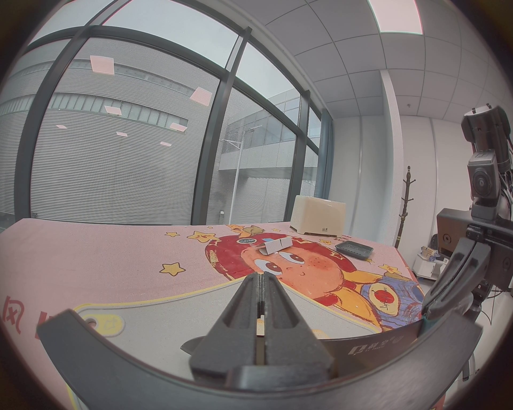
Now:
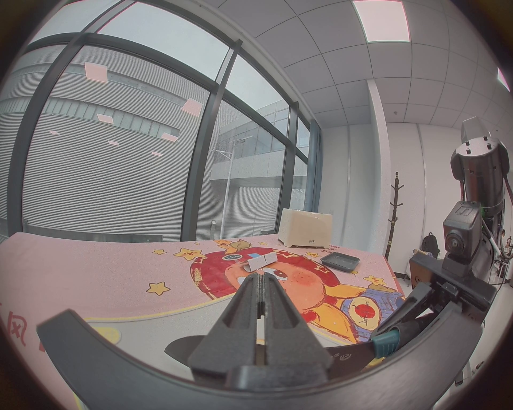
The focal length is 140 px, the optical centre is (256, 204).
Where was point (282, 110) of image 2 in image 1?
[293, 99]
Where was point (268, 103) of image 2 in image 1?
[279, 92]
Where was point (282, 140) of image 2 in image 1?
[293, 129]
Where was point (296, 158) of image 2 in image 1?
[307, 148]
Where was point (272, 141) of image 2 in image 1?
[282, 131]
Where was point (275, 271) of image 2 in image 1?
[291, 256]
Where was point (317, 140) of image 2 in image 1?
[329, 130]
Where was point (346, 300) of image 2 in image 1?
[365, 285]
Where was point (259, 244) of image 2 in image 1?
[272, 230]
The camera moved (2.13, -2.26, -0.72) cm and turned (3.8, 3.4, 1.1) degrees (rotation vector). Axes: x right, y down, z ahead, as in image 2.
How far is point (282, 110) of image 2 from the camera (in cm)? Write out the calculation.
In image 1: (293, 99)
Lens distortion: too large to triangulate
Estimated depth ≈ 206.4 cm
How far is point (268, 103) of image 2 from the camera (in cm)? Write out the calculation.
In image 1: (279, 92)
Lens distortion: too large to triangulate
Estimated depth ≈ 179.2 cm
